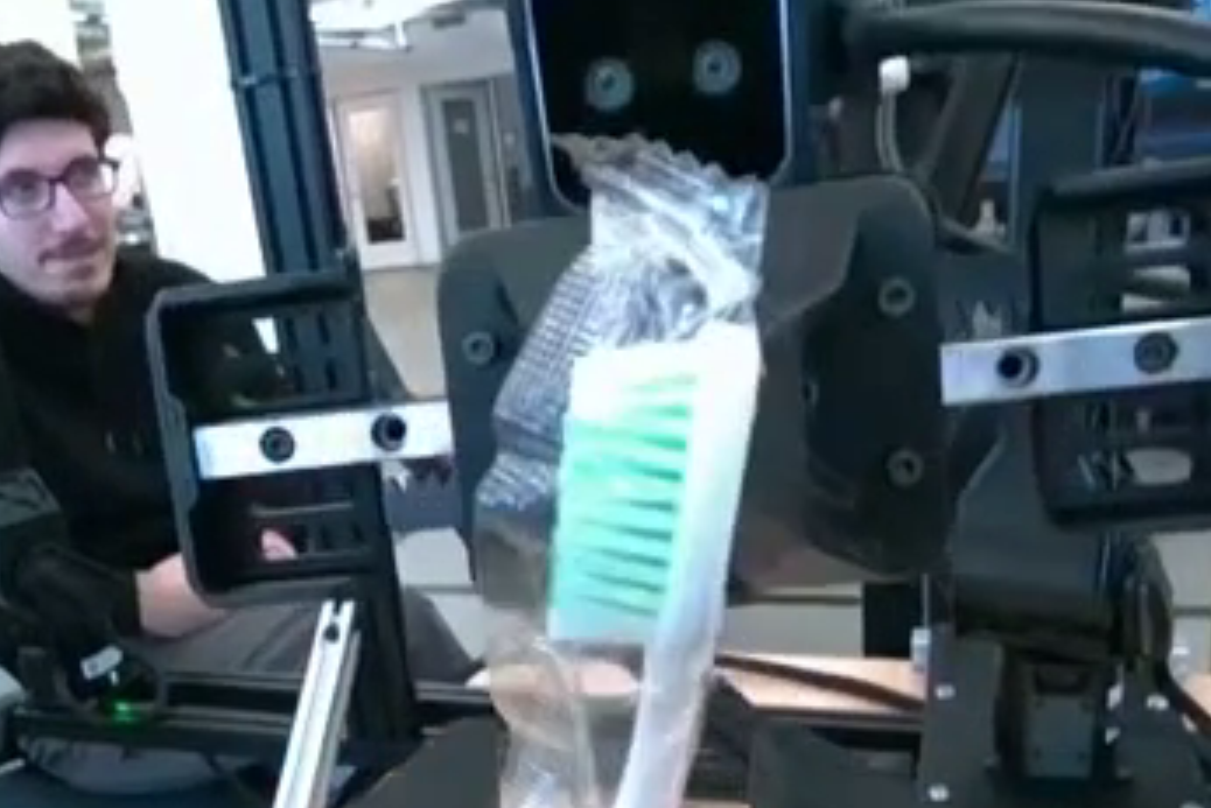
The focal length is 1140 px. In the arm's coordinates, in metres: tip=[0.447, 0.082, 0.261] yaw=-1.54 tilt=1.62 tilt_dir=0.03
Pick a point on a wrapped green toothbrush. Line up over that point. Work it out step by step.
Wrapped green toothbrush: at (631, 568)
Spot straight below the gripper: (627, 761)
Gap right in the picture: about 0.002 m
Gap up in the picture: about 0.002 m
Picture right, in the arm's axes = (cos(yaw), sin(yaw)) = (cos(-1.54), sin(-1.54)) = (0.031, -1.000)
Picture up, in the arm's axes = (-sin(yaw), cos(yaw)) = (1.000, 0.031)
Move = gap right * picture right + gap up * picture up = 0.002 * (0.031, -1.000) + 0.002 * (1.000, 0.031) = (0.002, -0.002) m
New position = tip + move = (0.447, 0.082) + (0.002, -0.002) = (0.449, 0.080) m
Distance to move = sqrt(0.002^2 + (-0.002)^2) = 0.003 m
Lined up to begin with (within 0.02 m)? 0.003 < 0.02, so yes
